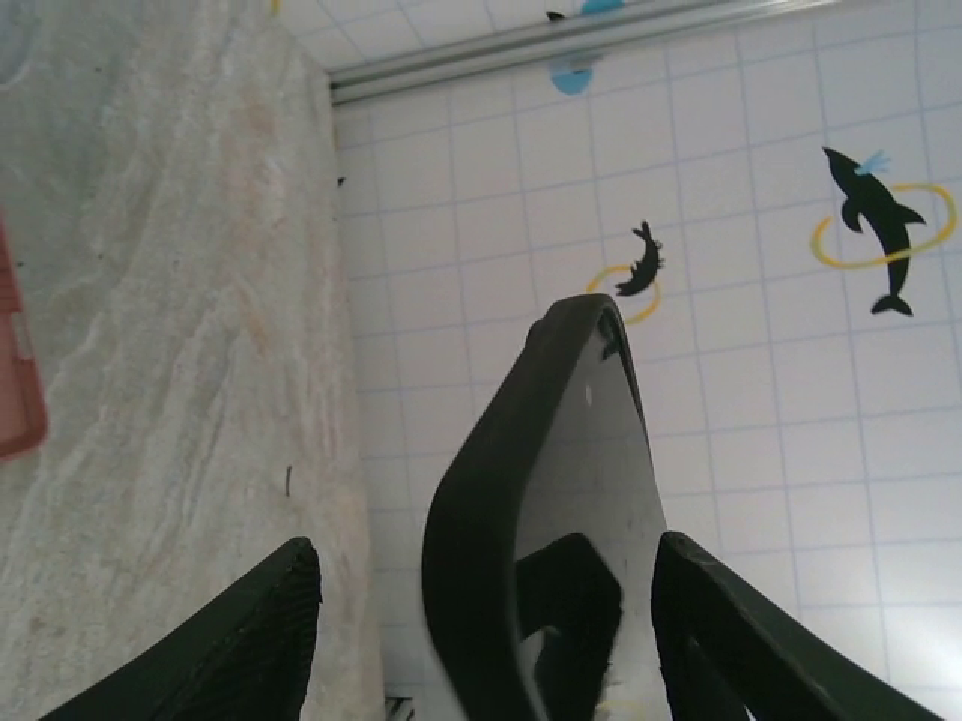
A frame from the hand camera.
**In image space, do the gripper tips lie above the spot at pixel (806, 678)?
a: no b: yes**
b

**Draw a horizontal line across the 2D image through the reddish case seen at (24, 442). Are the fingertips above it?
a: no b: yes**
a

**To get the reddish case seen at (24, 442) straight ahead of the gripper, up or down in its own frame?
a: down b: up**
a

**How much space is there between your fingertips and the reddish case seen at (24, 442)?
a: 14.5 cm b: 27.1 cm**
b

